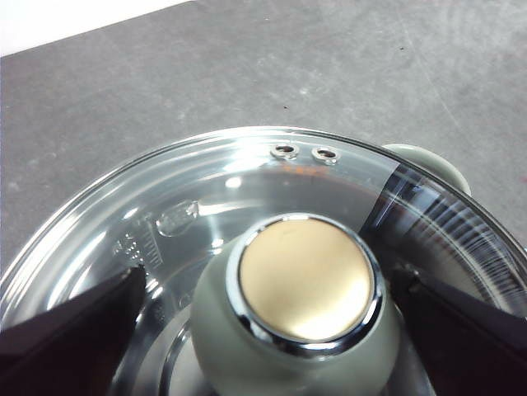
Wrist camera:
* **fingertip-to-lid seen at column 206, row 189 displacement:** 3.4 centimeters left, 0.6 centimeters up and 7.4 centimeters forward
